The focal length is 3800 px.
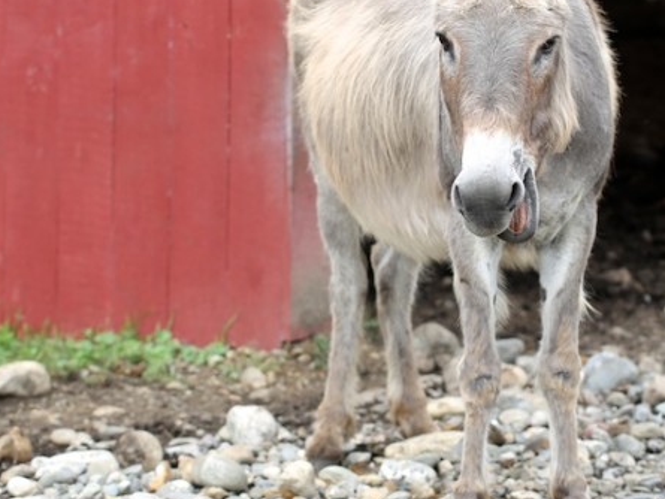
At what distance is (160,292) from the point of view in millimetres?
15121

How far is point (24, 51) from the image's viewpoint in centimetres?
1513

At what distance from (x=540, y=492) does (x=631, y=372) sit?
7.02 ft

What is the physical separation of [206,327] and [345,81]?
9.61 ft

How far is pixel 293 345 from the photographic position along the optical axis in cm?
1493

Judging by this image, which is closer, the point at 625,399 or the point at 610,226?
the point at 625,399

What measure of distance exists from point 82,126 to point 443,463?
122 inches

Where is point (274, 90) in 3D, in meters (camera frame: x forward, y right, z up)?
(14.65, -0.22, 0.61)

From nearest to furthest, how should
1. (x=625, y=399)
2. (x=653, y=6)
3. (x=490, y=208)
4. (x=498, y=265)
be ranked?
(x=490, y=208) < (x=498, y=265) < (x=625, y=399) < (x=653, y=6)

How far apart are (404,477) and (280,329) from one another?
2.67 m

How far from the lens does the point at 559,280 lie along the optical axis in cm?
1138

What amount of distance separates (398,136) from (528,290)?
510cm

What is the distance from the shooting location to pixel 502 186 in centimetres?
939

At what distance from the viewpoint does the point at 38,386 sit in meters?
14.0

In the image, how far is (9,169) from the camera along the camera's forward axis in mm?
15301

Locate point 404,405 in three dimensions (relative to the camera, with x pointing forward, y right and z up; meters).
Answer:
(13.25, 0.25, -0.54)

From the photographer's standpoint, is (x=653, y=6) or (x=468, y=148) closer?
(x=468, y=148)

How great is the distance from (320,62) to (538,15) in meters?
2.87

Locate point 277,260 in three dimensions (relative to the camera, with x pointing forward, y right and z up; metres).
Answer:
(14.81, -0.22, -0.04)

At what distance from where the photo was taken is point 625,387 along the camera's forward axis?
45.9ft

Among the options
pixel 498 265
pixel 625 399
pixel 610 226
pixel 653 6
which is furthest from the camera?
pixel 653 6

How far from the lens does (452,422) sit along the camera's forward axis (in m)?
13.6

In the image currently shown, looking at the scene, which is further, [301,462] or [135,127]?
[135,127]
